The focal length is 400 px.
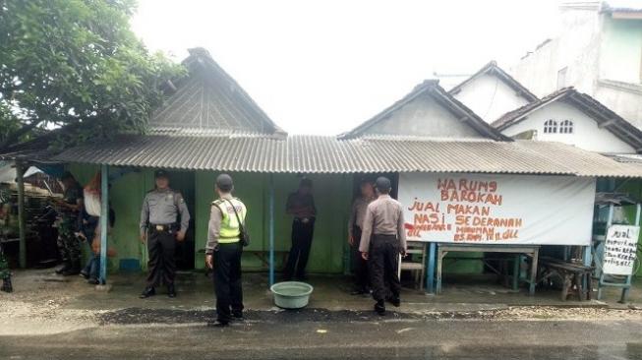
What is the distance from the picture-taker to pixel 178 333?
5152 mm

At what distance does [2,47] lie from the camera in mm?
6070

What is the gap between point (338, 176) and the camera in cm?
838

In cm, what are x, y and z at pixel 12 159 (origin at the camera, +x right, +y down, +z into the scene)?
(-517, -34, 662)

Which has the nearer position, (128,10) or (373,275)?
(373,275)

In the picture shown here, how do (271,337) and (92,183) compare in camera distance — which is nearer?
(271,337)

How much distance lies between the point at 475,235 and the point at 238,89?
218 inches

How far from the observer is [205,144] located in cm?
769

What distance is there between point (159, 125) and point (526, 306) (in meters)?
7.77

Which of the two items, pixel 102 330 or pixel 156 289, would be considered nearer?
pixel 102 330

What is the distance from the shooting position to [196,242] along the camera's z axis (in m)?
8.20

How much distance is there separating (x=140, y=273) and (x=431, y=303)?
5.65m

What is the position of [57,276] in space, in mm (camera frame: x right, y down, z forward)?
(-5037, 1851, 7555)

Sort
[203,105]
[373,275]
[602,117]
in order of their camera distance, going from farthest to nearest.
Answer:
[602,117] → [203,105] → [373,275]

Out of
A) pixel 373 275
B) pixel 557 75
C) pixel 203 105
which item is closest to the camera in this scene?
pixel 373 275

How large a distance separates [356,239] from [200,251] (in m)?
3.33

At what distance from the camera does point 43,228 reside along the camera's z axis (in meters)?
9.16

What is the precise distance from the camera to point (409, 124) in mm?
9086

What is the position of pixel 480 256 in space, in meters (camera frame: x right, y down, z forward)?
(3.44, 1.65, 8.55)

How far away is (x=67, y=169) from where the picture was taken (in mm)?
7973

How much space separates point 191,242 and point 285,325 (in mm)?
3920

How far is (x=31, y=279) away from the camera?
7.34 m

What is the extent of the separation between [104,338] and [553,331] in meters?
6.05
